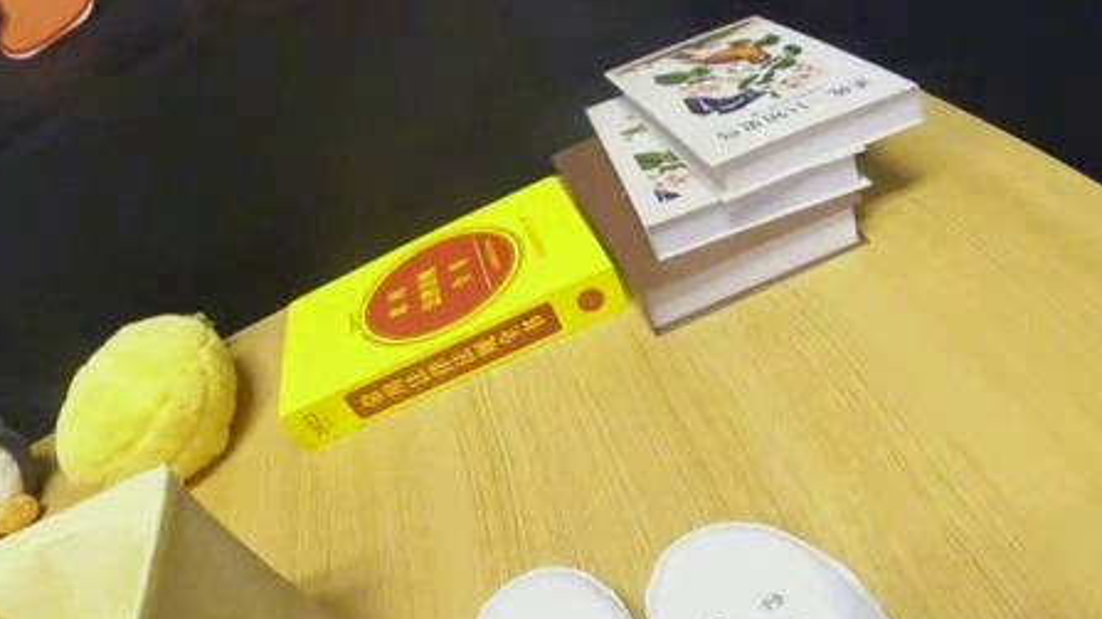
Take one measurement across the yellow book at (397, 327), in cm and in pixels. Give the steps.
Physical size ≈ 26.0 cm
Edges: (281, 379), (597, 239)
Apparent size = √((597 - 281)² + (379 - 239)²) = 346 px
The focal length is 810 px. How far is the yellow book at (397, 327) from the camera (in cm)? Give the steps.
Depth = focal length · physical size / apparent size = 810 · 26.0 / 346 = 60.9 cm
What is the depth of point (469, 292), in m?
0.574
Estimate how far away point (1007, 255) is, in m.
0.413
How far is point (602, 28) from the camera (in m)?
0.694
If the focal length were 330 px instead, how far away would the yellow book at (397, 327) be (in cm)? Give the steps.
Depth = focal length · physical size / apparent size = 330 · 26.0 / 346 = 24.8 cm
